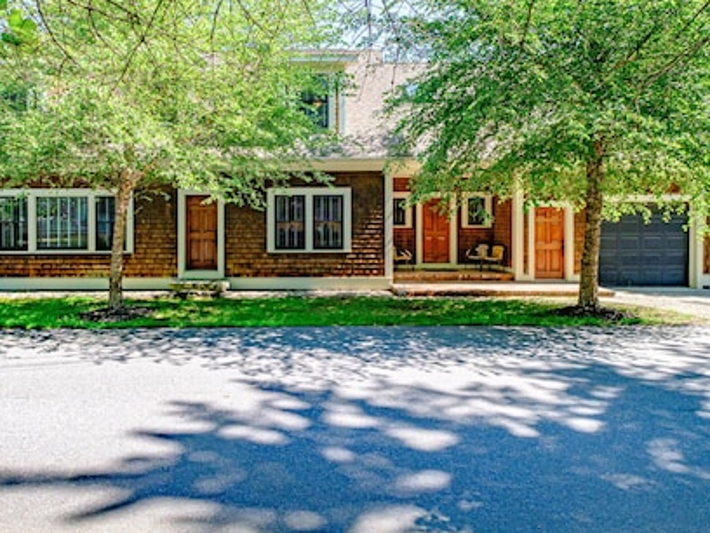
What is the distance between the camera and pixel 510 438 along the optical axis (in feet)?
16.4

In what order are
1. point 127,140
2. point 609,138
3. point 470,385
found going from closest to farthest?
point 470,385, point 127,140, point 609,138

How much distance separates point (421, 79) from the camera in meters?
9.79

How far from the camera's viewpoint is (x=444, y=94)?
936cm

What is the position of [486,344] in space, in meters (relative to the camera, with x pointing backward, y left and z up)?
(-8.73, -1.79, -1.06)

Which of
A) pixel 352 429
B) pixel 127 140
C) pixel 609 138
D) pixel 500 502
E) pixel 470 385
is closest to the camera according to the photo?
pixel 500 502

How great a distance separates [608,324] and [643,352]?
213 cm

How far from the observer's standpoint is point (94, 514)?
11.3 feet

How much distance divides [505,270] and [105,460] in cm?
1363

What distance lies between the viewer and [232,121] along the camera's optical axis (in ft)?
28.1

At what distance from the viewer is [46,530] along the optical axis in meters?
3.25

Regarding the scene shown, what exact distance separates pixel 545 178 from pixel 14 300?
10.7 meters

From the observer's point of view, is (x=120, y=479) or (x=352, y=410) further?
(x=352, y=410)

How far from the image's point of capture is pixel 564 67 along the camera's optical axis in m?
8.57

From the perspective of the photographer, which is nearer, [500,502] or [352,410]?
[500,502]

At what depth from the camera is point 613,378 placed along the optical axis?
6974mm

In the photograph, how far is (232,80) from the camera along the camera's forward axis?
826 centimetres

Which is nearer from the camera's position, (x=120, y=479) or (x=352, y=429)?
(x=120, y=479)

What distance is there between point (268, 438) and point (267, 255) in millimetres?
9955

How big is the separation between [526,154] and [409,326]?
10.6ft

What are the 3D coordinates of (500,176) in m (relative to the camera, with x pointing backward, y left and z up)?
(-10.39, -2.40, 1.52)

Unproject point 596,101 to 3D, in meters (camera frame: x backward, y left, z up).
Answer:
(-8.40, -3.20, 2.22)

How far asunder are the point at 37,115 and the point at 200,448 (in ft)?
20.3
